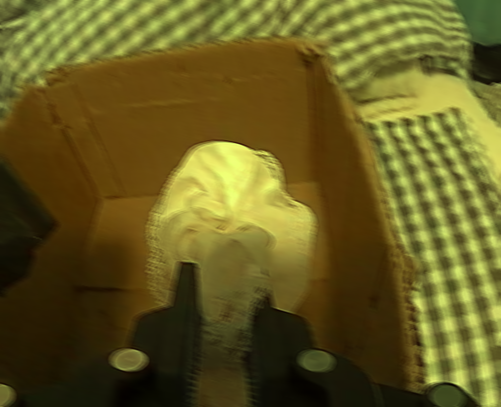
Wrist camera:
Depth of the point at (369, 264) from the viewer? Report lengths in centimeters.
19.6 centimetres
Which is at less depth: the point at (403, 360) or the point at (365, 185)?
the point at (403, 360)
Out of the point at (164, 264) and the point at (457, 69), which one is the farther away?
the point at (457, 69)
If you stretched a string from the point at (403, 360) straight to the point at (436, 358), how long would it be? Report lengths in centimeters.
14.9 centimetres
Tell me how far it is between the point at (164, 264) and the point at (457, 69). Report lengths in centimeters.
48.1 centimetres
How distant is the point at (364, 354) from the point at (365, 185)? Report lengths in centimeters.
8.5 centimetres
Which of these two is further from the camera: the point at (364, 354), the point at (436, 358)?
the point at (436, 358)
